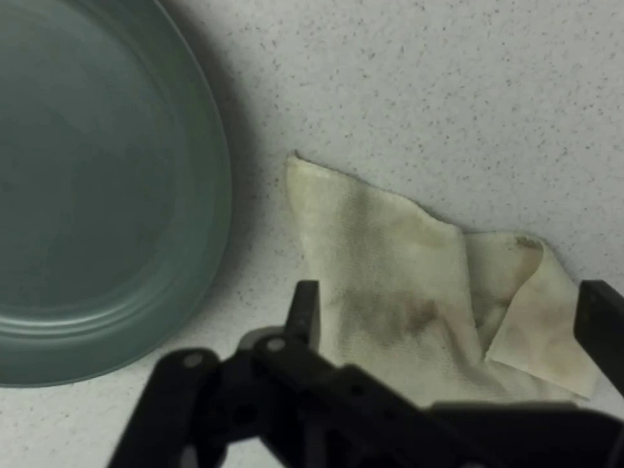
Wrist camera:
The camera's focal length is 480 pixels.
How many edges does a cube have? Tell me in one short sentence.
A cube has twelve edges.

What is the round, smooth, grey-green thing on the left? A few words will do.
A grey-green plate

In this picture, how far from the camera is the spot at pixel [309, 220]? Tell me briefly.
It's roughly 10.3 inches from the lens.

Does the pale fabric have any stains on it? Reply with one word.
Yes

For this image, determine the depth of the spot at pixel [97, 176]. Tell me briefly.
Its depth is about 10.5 inches.

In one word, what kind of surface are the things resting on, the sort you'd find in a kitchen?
Countertop

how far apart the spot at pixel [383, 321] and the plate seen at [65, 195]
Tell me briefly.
The distance is about 7.6 inches.

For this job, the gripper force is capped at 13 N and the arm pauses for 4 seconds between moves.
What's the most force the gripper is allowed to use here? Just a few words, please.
13 N at most

